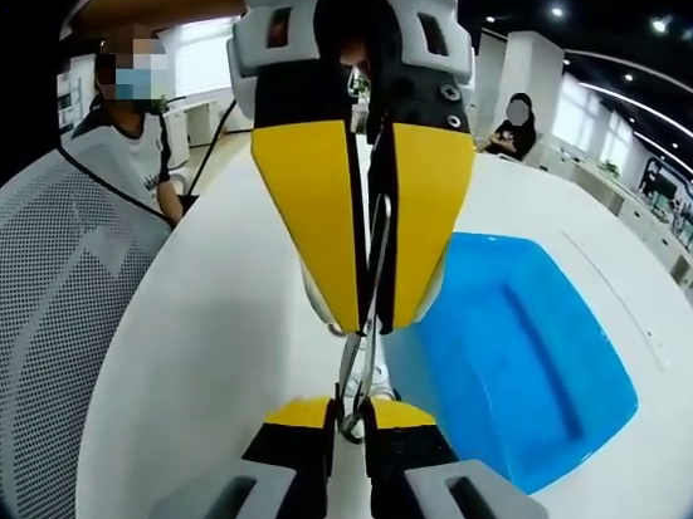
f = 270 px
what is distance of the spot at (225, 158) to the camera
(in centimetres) 287.5 cm, roughly.
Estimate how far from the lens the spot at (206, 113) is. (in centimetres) I'd estimate 315.6 cm.
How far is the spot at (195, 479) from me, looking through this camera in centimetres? Looks like 8.3 cm.
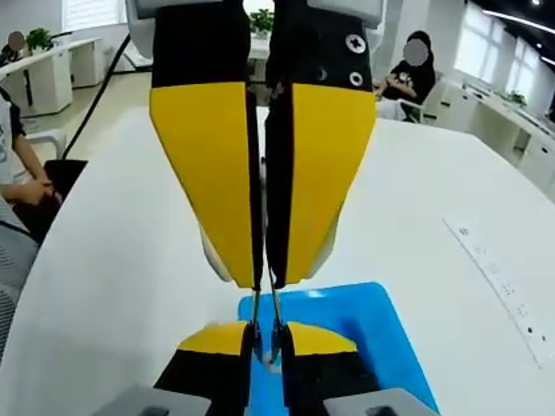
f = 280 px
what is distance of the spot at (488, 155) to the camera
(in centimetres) 73.1 cm, roughly.
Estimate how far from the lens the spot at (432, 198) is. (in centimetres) I'd estimate 45.1 cm.
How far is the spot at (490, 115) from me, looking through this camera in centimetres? Looks like 228.0 cm.
